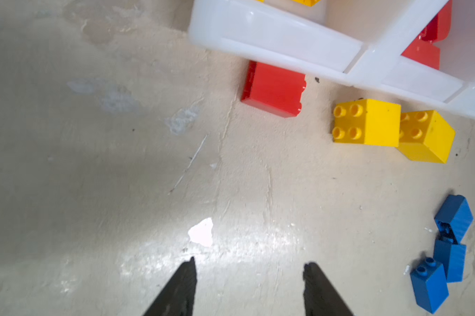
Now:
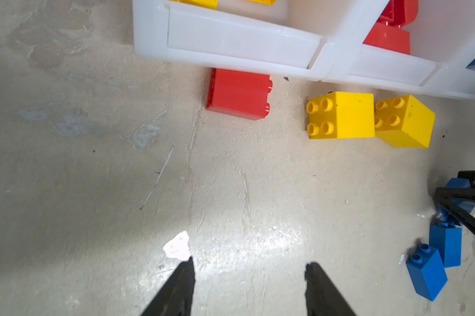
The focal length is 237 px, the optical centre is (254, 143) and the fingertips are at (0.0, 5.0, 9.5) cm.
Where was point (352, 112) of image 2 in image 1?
[380, 120]
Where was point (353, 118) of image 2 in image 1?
[380, 126]
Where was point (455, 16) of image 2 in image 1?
out of view
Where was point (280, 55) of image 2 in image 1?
[321, 56]
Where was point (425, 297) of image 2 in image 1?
[425, 309]
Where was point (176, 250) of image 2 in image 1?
[200, 235]
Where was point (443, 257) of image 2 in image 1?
[447, 271]
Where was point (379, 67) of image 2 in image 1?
[410, 79]
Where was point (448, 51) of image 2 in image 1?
out of view
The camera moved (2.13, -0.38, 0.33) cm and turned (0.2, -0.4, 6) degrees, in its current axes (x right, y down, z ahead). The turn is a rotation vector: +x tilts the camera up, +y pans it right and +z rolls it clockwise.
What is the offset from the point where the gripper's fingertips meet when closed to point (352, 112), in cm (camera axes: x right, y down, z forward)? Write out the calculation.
Match in image 1: (380, 120)
Lens distortion: small
Without the rotation = (380, 120) rotated by (-0.2, 0.4, -6) degrees = (379, 108)
Shift in x = 379 - 352 = 27 px
Pixels from centre = 379 - 254 = 125 px
Depth = (focal length · move right - pixels from centre · move ahead) / shift = (237 · 2.13 - 125 · 0.33) / 27 = (504.81 - 41.25) / 27 = 463.56 / 27 = 17.2 cm
Right of the camera = (x - centre x) · depth / focal length = (352 - 254) · 17.2 / 237 = 7.1 cm
Down from the camera = (y - centre y) · depth / focal length = (112 - 143) · 17.2 / 237 = -2.2 cm
From the fingertips = (right, down, depth) - fingertips = (7.1, -2.2, 17.2) - (0.0, 5.0, 9.5) = (7.1, -7.2, 7.7) cm
Between the fingers? no
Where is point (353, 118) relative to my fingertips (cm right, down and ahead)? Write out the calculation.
Match in image 1: (380, 126)
Lens distortion: small
Without the rotation = (380, 126) rotated by (-0.2, 0.4, -6) degrees = (380, 114)
Shift in x = 380 - 353 = 27 px
Pixels from centre = 380 - 254 = 126 px
Depth = (focal length · move right - pixels from centre · move ahead) / shift = (237 · 2.13 - 126 · 0.33) / 27 = (504.81 - 41.58) / 27 = 463.23 / 27 = 17.2 cm
Right of the camera = (x - centre x) · depth / focal length = (353 - 254) · 17.2 / 237 = 7.2 cm
Down from the camera = (y - centre y) · depth / focal length = (118 - 143) · 17.2 / 237 = -1.8 cm
From the fingertips = (right, down, depth) - fingertips = (7.2, -1.8, 17.2) - (0.0, 5.0, 9.5) = (7.2, -6.8, 7.7) cm
Between the fingers? no
